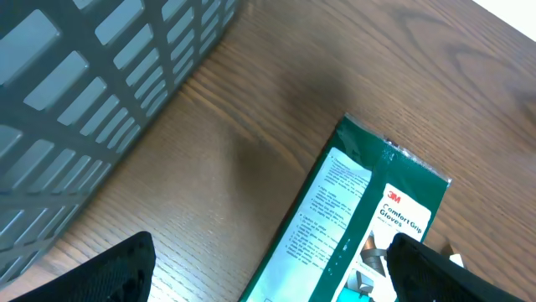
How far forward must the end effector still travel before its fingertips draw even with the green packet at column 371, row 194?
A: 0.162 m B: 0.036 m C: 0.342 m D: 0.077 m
A
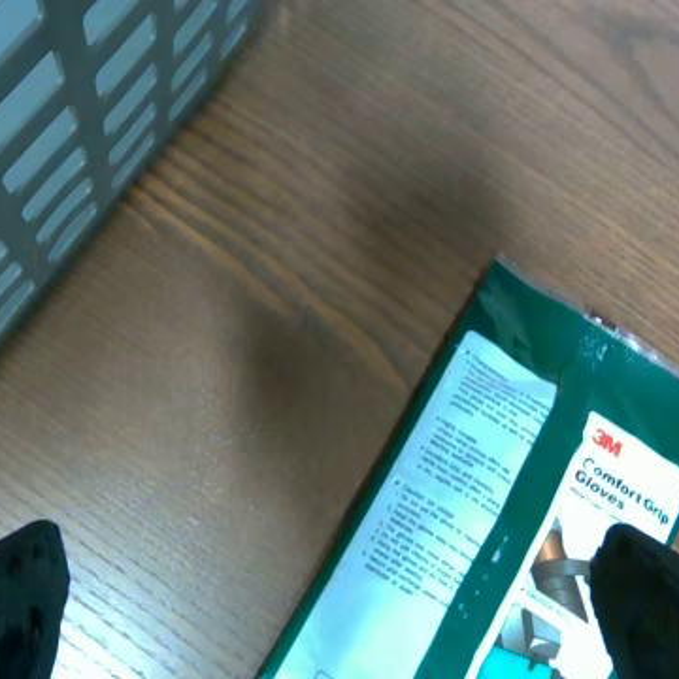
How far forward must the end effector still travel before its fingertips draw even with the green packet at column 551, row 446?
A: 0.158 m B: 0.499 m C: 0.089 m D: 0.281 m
A
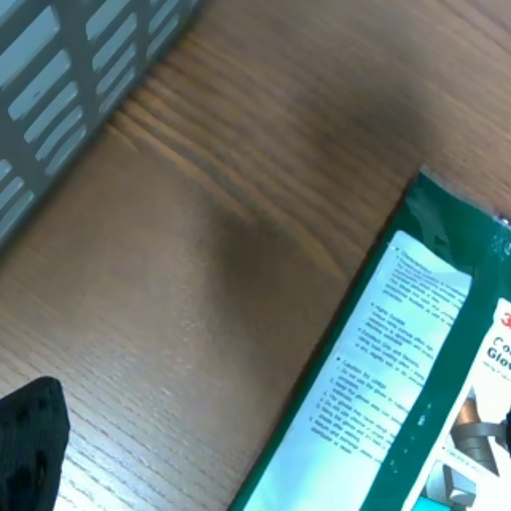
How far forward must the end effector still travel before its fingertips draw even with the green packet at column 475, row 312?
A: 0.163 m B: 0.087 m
A
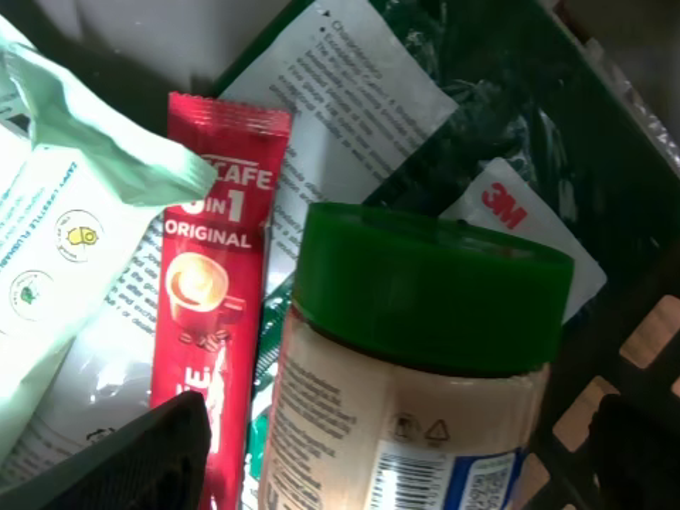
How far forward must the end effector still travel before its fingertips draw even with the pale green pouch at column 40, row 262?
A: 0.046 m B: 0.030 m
B
